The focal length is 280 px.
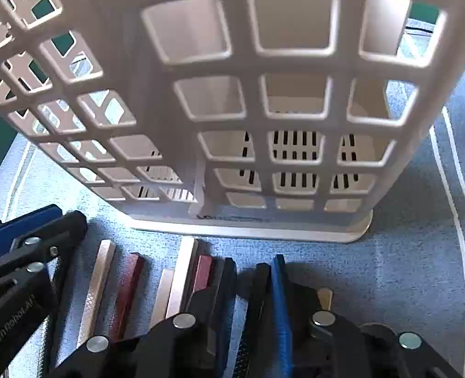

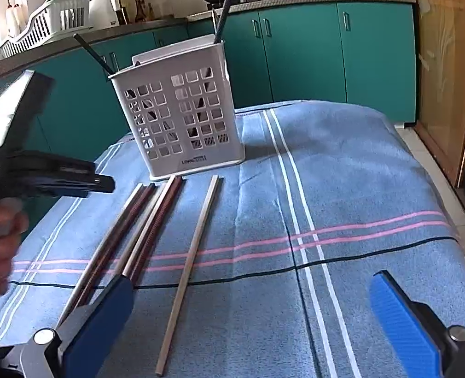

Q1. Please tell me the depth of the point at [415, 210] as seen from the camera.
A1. 22.6 cm

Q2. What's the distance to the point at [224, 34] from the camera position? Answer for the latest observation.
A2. 141.8 cm

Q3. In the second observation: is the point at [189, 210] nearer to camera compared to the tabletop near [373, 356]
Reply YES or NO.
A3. NO

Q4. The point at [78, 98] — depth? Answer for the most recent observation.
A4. 78.4 cm

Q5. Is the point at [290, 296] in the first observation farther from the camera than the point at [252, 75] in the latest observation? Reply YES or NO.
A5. NO

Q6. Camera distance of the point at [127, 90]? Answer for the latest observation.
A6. 31.8 cm

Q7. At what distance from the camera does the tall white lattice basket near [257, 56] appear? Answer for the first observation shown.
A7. 4.9 cm

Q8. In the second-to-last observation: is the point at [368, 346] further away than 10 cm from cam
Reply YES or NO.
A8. NO

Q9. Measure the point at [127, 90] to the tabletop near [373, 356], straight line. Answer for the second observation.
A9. 35.8 cm

